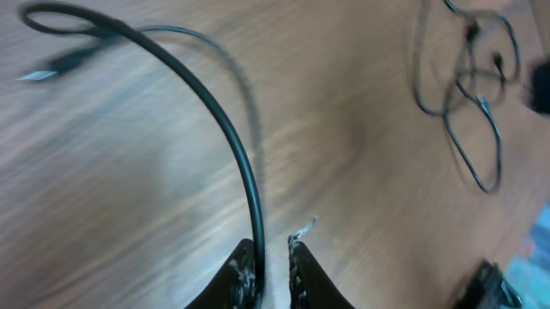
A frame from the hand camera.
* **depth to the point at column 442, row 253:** 40 cm.
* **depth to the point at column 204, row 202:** 25 cm.
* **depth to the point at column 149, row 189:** 23 cm.
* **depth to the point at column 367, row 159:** 34 cm.
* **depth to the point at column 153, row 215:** 23 cm.
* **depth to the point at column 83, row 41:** 21 cm.
